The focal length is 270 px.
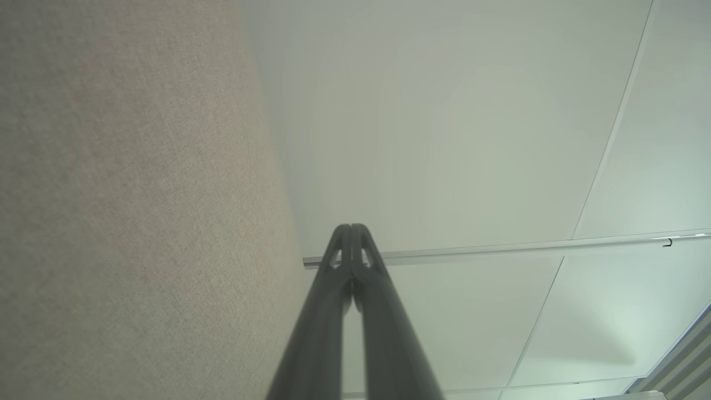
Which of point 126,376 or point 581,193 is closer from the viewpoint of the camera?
point 126,376

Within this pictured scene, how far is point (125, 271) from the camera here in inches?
5.84

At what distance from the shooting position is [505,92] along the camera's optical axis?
56.5 centimetres

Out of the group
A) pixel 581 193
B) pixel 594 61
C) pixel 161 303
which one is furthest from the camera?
pixel 581 193

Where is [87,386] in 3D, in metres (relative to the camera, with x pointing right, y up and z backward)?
(-0.134, -0.087, -0.126)

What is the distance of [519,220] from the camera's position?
2.290 feet

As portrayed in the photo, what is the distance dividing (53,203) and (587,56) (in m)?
0.79

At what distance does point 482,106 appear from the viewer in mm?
577

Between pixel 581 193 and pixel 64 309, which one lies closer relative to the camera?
pixel 64 309

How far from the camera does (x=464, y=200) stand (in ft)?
2.24

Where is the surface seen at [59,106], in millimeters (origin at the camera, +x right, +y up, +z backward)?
(-138, 49, -117)

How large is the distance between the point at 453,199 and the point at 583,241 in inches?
15.90

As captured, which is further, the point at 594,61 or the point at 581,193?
the point at 581,193

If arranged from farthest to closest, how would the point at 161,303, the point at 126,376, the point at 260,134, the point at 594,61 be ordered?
the point at 594,61
the point at 260,134
the point at 161,303
the point at 126,376

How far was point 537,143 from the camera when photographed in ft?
1.99

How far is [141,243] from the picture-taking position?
16.0 centimetres

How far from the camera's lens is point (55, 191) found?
0.380 ft

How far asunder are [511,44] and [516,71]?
0.180 ft

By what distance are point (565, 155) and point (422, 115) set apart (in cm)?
35.4

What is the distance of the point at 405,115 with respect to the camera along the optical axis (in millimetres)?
595

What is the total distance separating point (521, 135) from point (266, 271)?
60.4 centimetres

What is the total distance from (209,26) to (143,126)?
0.459 ft

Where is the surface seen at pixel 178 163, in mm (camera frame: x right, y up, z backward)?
(-128, 35, -193)
